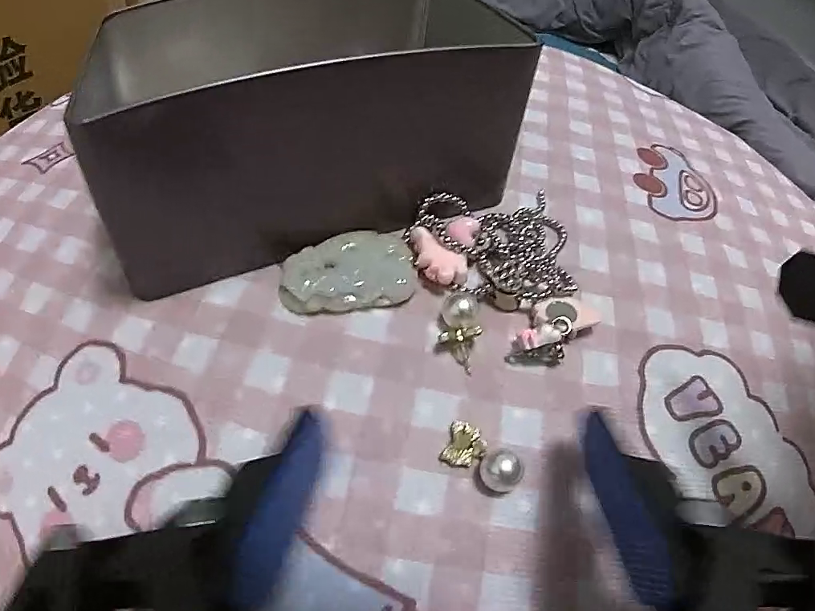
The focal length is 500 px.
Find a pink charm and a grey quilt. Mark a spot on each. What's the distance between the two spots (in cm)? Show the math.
Pink charm: pixel (442, 265), depth ≈ 15.5 cm
Grey quilt: pixel (696, 51), depth ≈ 75.7 cm
Difference across the image ≈ 62.5 cm
Depth difference = 75.7 - 15.5 = 60.2 cm
Straight-line distance = √(difference across the image² + depth difference²) = √(62.5² + 60.2²) = 86.8 cm
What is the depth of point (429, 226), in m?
0.166
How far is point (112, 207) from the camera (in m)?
0.110
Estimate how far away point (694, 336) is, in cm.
16.3
